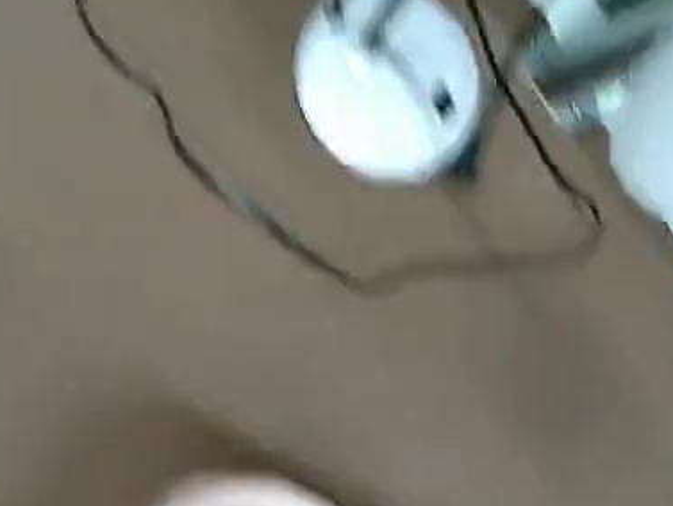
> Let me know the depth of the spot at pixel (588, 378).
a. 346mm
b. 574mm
b.
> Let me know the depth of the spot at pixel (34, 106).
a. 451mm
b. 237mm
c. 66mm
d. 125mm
a.
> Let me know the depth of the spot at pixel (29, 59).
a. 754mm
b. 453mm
b.
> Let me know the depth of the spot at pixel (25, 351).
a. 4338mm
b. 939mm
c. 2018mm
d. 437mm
d.
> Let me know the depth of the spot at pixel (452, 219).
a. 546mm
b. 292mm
a.
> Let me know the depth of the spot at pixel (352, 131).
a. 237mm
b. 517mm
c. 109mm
b.
